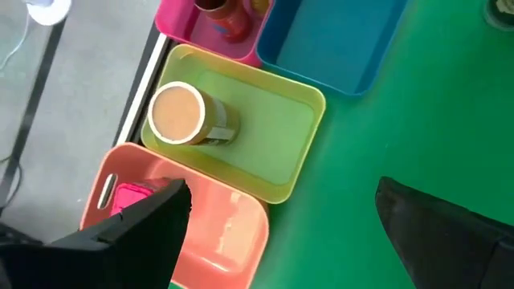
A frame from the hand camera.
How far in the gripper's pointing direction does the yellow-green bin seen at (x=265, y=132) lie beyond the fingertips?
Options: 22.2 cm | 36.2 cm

22.2 cm

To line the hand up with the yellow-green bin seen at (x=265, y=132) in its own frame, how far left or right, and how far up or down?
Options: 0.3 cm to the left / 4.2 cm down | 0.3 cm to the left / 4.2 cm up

0.3 cm to the left / 4.2 cm down

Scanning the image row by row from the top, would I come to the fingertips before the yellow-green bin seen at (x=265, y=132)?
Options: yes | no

no

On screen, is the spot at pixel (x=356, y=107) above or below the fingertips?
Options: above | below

above

